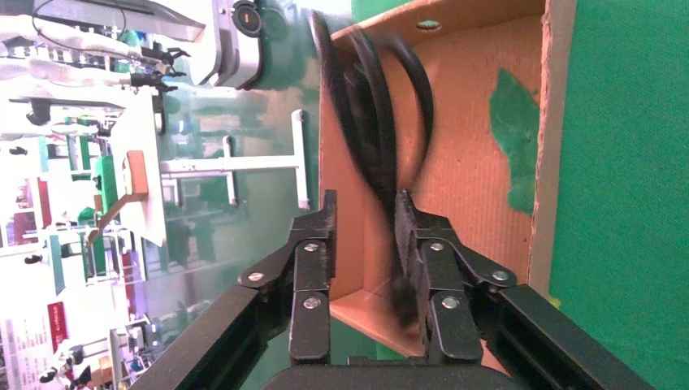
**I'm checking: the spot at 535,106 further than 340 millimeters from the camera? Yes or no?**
No

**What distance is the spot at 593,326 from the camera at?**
23.0 centimeters

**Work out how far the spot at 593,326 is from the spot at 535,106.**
15.2 centimeters

